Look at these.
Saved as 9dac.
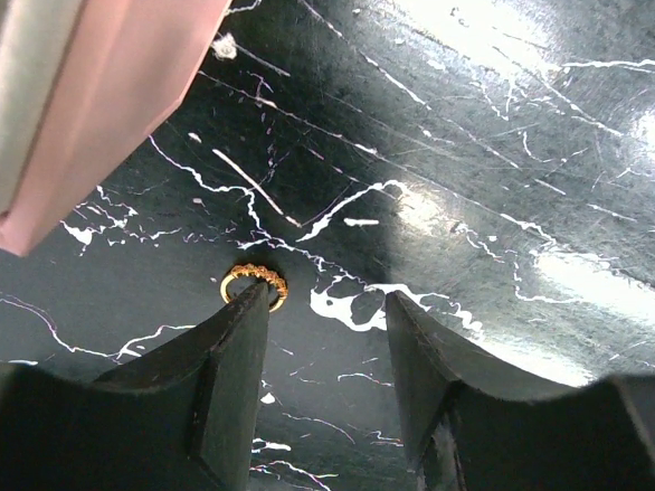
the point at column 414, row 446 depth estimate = 103 millimeters
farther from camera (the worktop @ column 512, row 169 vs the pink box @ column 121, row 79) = The worktop
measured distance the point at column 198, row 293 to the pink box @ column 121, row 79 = 111 millimeters
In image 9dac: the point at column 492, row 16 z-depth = 112 millimeters
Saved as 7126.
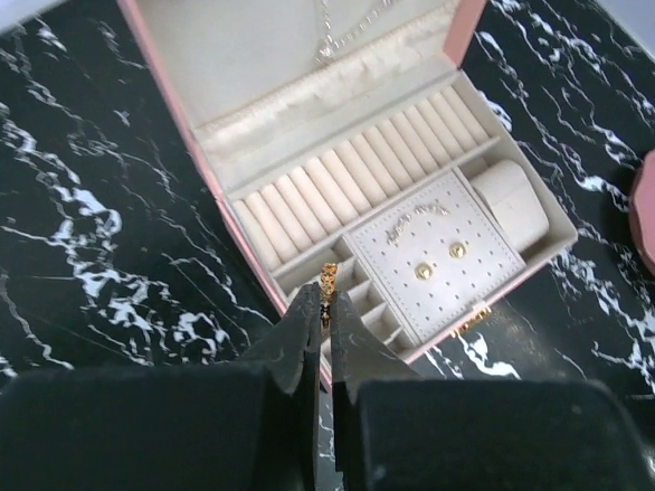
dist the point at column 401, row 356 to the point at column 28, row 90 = 445 millimeters
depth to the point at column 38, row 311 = 354 millimeters
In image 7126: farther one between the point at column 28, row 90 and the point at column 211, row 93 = The point at column 28, row 90
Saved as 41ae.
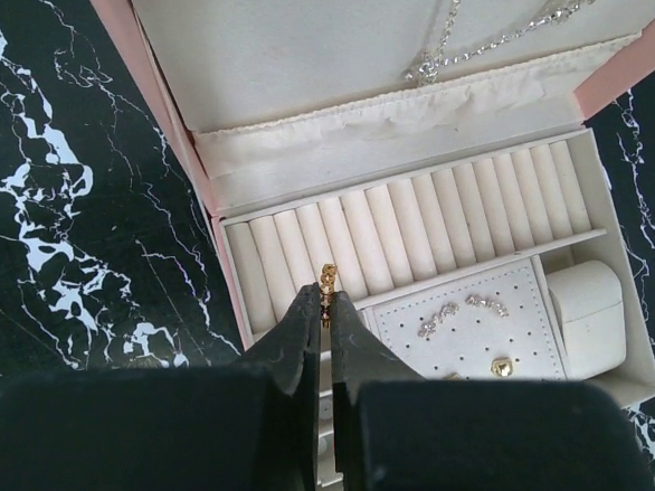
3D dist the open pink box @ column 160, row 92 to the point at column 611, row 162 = 365 millimeters
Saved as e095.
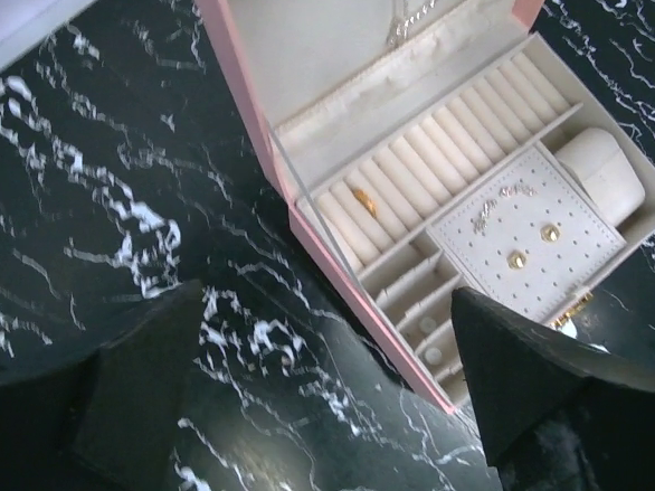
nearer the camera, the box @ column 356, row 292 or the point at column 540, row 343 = The point at column 540, row 343
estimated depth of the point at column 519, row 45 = 320 millimeters
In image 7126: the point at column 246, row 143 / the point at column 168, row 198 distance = 121 millimeters
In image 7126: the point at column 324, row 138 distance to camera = 332 millimeters
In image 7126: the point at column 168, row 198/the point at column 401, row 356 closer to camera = The point at column 401, row 356
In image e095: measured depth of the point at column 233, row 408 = 341 millimeters
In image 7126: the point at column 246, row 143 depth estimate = 305 millimeters
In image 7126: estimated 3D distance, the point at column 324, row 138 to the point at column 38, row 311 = 269 millimeters
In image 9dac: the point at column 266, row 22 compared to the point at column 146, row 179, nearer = The point at column 266, row 22
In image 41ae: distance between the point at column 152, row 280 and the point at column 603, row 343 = 288 millimeters
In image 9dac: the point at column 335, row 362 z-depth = 176 millimeters
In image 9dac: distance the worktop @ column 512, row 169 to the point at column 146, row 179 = 113 millimeters
